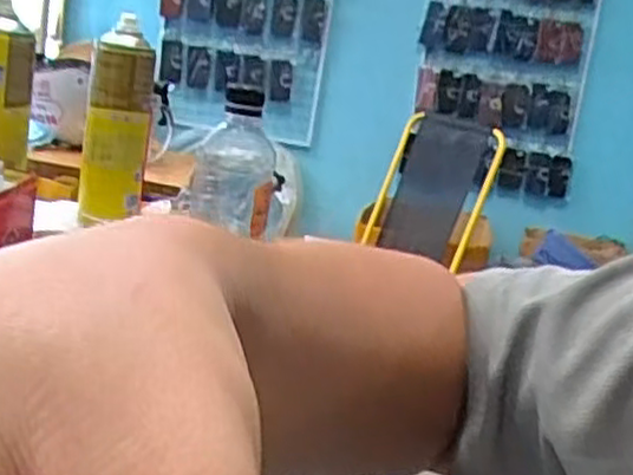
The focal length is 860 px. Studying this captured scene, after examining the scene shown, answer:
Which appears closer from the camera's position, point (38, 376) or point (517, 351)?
point (38, 376)

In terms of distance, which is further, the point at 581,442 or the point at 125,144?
the point at 125,144

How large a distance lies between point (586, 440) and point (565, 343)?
0.04 m

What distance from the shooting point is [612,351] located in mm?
298

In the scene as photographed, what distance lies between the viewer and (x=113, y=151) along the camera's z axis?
0.95 metres

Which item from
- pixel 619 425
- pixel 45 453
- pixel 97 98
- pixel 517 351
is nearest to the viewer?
pixel 45 453

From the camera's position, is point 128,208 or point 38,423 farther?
point 128,208

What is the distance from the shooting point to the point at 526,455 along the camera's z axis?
0.32 metres

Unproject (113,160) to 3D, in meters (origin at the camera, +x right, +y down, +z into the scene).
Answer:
(-0.223, -0.085, 0.953)

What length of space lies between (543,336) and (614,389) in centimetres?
3.2

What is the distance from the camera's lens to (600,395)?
293 millimetres

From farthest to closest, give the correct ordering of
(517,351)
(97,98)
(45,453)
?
(97,98) → (517,351) → (45,453)

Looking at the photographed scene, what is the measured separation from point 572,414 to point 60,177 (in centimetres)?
132.2

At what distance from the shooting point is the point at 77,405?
4.67 inches

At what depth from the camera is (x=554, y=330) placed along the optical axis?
31.2 centimetres

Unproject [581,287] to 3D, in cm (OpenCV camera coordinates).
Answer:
(10.0, 1.9, 32.3)

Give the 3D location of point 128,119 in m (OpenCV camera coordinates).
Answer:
(-0.208, -0.130, 0.952)

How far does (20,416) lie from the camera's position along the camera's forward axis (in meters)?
0.12

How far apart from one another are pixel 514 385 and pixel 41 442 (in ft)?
0.78

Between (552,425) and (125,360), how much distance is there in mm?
213

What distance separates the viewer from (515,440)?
321 millimetres

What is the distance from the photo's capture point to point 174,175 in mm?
1531

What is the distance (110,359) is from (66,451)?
15 millimetres
